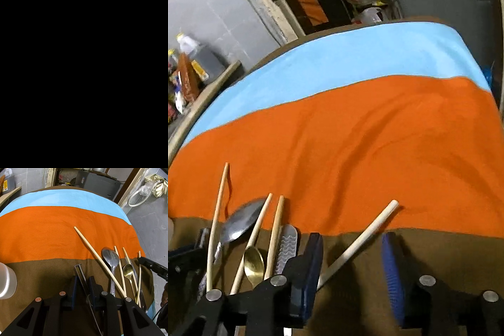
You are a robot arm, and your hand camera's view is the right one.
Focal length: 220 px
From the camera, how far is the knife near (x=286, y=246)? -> 14.3 centimetres
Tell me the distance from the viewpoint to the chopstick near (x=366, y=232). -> 12.6 centimetres
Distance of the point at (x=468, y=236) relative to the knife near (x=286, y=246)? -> 11.9 centimetres
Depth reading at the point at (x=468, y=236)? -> 10.5 centimetres
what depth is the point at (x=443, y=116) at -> 15.5 centimetres
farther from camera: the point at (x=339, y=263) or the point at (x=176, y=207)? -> the point at (x=176, y=207)
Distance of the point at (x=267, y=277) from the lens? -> 12.5 centimetres
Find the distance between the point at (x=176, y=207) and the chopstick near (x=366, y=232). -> 29.9 centimetres
